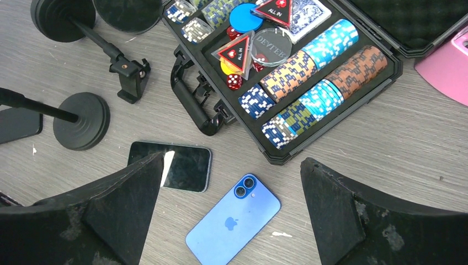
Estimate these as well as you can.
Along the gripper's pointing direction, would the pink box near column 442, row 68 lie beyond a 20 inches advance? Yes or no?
No.
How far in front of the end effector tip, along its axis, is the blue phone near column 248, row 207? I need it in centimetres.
About 5.7 centimetres.
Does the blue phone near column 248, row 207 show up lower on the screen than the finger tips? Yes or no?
Yes.
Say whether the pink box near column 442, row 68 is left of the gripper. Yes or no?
No.
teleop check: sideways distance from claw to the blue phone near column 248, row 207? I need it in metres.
0.022 metres to the right.
